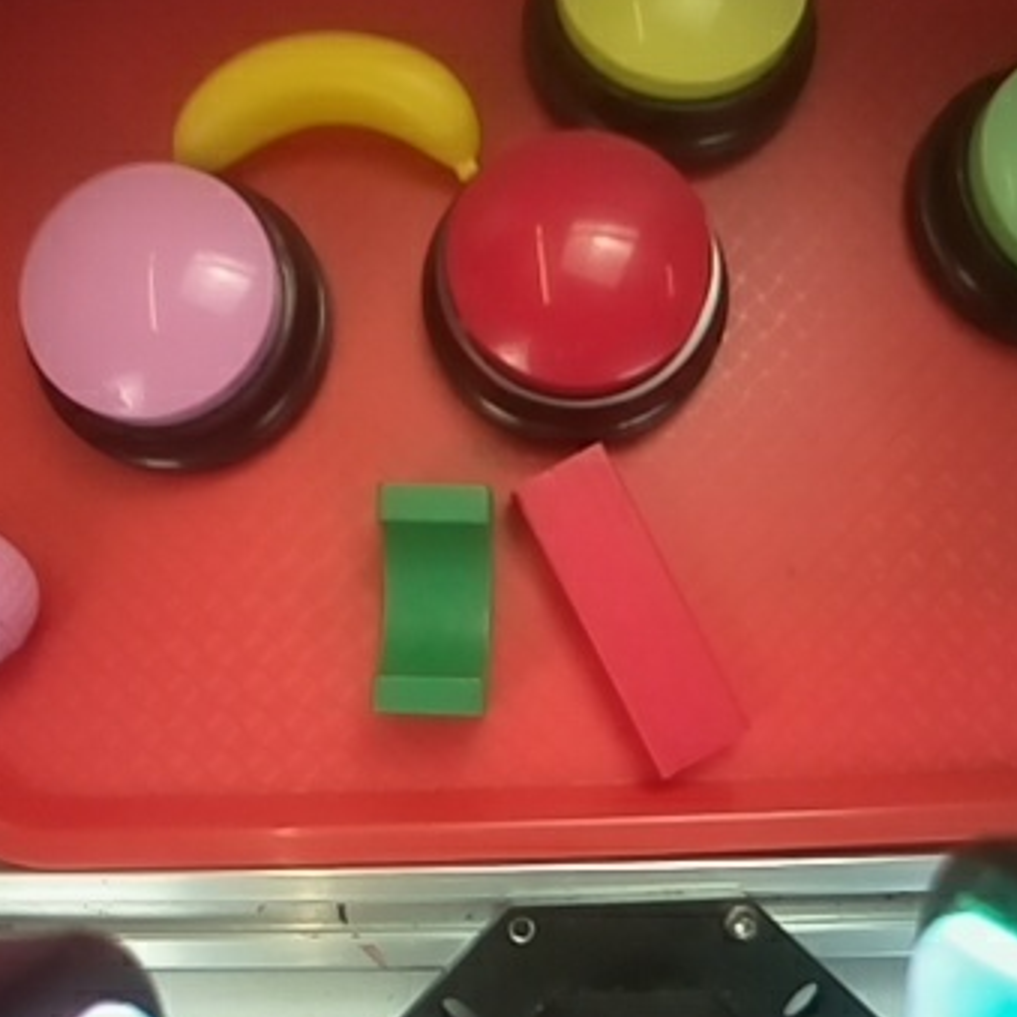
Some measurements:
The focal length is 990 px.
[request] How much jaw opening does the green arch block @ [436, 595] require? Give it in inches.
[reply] About 1.2 inches
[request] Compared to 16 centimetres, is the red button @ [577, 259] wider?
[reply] No
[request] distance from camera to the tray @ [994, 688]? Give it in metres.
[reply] About 0.290 metres
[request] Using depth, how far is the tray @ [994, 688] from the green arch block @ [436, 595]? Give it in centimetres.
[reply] About 16.5 centimetres
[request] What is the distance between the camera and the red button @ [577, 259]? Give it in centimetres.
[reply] About 25.4 centimetres
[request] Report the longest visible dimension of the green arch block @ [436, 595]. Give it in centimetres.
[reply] About 6.0 centimetres
